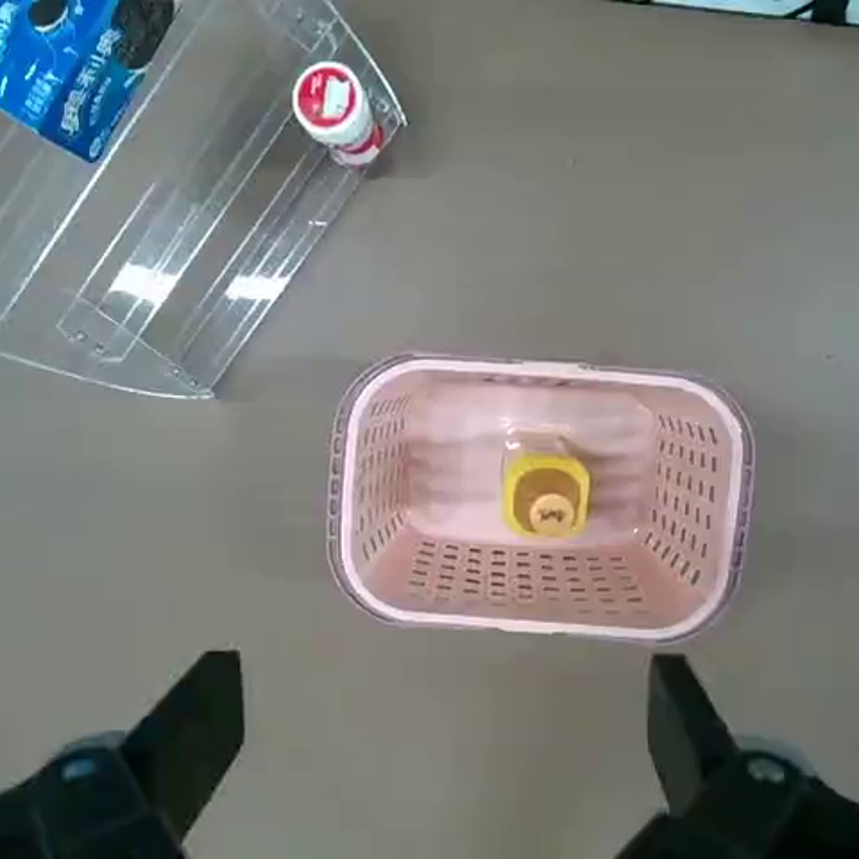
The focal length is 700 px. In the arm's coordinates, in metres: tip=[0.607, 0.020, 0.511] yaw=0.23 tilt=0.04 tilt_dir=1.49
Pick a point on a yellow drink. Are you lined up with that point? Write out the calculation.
Yellow drink: at (546, 493)
Going straight down, the gripper lands at: (479, 446)
Offset right in the picture ≈ 0.048 m
Offset up in the picture ≈ -0.013 m
Picture right, in the arm's axes = (cos(yaw), sin(yaw)) = (cos(0.23), sin(0.23)) = (0.974, 0.228)
Picture up, in the arm's axes = (-sin(yaw), cos(yaw)) = (-0.228, 0.974)
Move = offset right × picture right + offset up × picture up = 0.048 × (0.974, 0.228) + (-0.013) × (-0.228, 0.974) = (0.050, -0.002) m
New position = tip + move = (0.607, 0.020) + (0.050, -0.002) = (0.657, 0.018) m
Distance to move = √(0.050² + (-0.002)²) = 0.050 m
Lined up (within 0.02 m)? 0.050 ≥ 0.02, so no
